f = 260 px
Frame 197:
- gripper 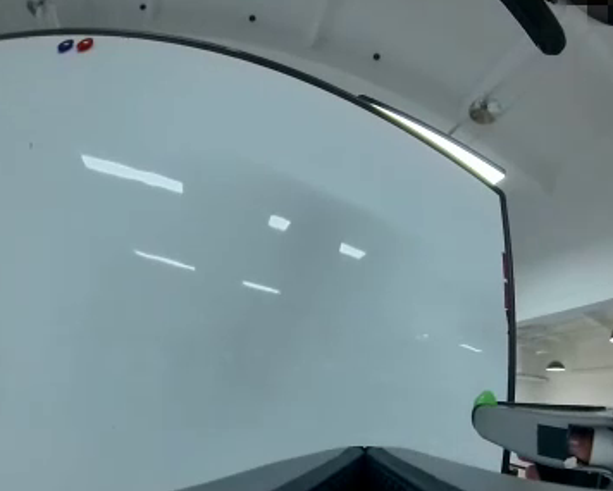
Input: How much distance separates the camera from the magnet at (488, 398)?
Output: Approx. 5.5 inches.
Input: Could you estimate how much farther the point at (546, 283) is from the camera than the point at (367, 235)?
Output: Approx. 67.1 inches.
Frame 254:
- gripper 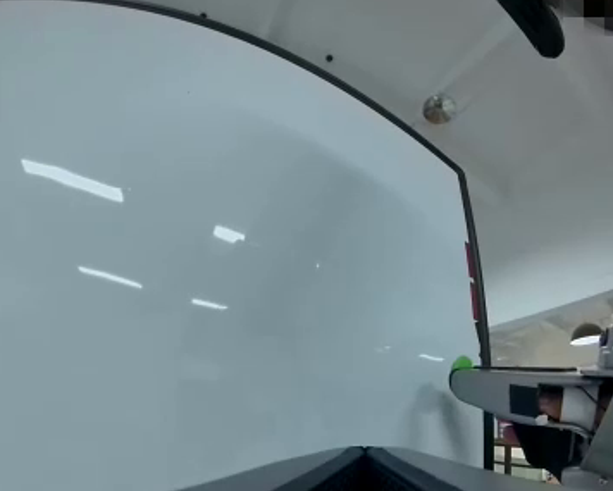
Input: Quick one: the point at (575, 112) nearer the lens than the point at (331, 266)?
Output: No.
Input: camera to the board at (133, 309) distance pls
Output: Approx. 5.6 inches.
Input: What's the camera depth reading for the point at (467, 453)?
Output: Approx. 6.7 inches.
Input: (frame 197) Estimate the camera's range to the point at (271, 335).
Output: Approx. 9.9 inches.
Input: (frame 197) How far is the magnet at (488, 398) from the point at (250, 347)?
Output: Approx. 8.6 inches.
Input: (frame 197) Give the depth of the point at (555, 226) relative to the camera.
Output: Approx. 82.2 inches.
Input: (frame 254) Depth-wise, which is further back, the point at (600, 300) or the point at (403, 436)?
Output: The point at (600, 300).
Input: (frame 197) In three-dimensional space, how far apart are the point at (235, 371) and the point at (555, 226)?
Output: Approx. 130.8 inches.
